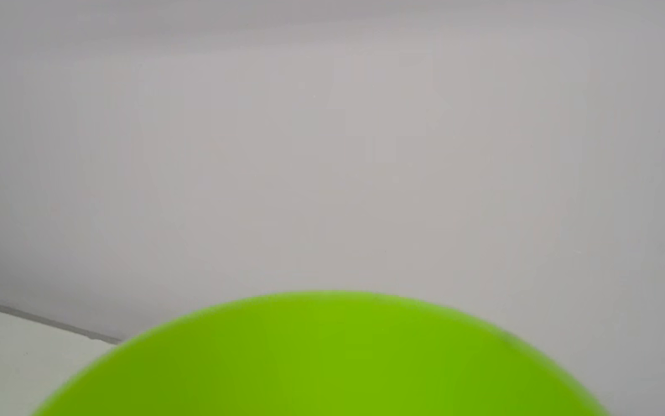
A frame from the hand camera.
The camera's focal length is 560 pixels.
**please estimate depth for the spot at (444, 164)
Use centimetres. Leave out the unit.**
27.8

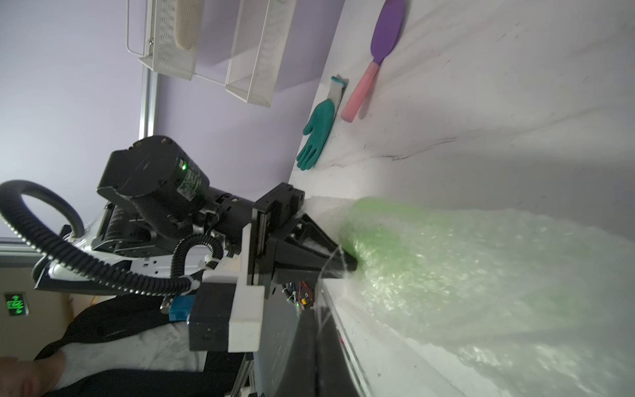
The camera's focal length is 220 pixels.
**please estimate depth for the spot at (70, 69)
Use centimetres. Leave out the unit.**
48.0

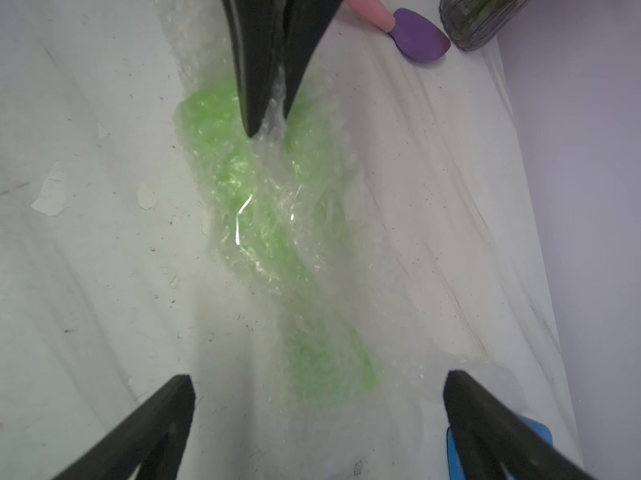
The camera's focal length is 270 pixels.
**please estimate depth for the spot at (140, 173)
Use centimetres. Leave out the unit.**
17.8

